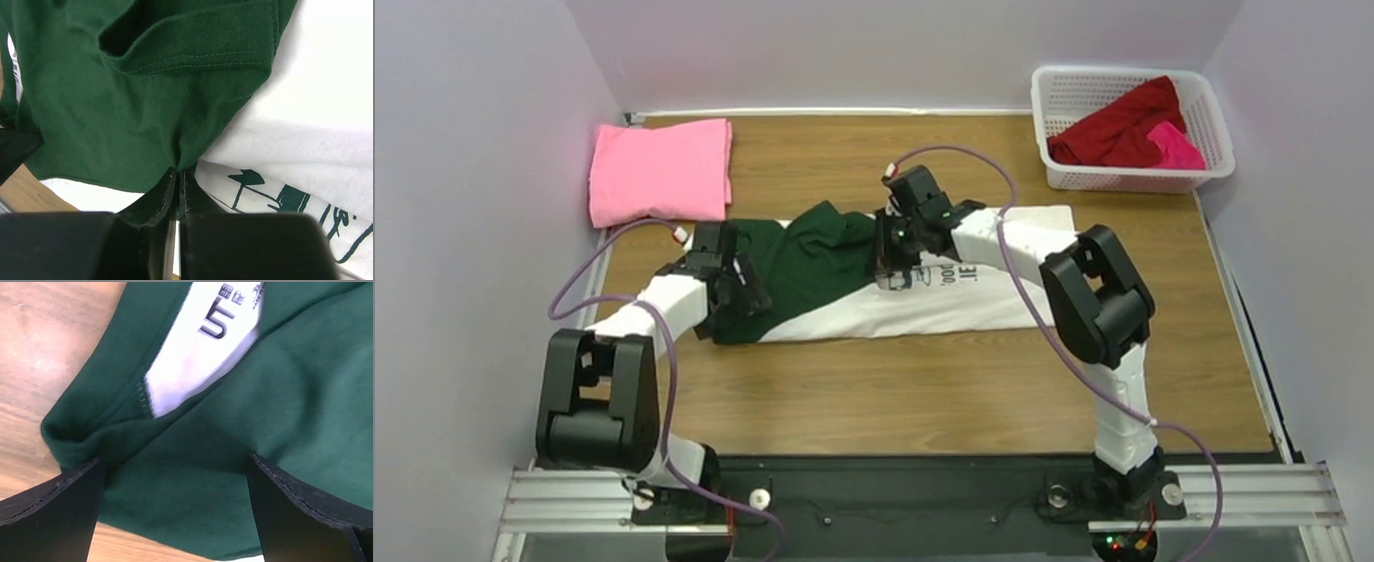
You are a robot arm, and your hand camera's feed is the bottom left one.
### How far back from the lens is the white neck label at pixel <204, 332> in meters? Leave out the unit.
0.127

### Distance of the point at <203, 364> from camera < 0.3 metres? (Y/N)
Y

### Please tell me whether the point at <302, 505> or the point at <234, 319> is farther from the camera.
point at <234, 319>

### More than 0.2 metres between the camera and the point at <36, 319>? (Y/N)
N

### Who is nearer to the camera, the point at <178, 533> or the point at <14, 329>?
point at <14, 329>

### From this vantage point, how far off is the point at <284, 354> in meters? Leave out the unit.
0.130

